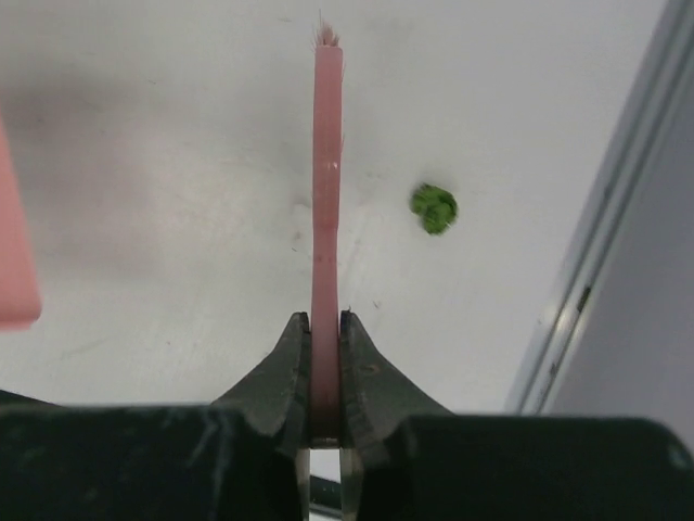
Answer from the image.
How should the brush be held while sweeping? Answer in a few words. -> Firmly, with the bristles facing outward.
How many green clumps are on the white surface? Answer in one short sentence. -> There is one green clump.
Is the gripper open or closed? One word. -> Closed
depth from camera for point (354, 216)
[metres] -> 0.378 metres.
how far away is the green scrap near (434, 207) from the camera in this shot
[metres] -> 0.368 metres.
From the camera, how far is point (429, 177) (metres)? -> 0.382 metres.
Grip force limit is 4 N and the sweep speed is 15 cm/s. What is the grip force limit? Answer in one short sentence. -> The grip force limit is 4 N.
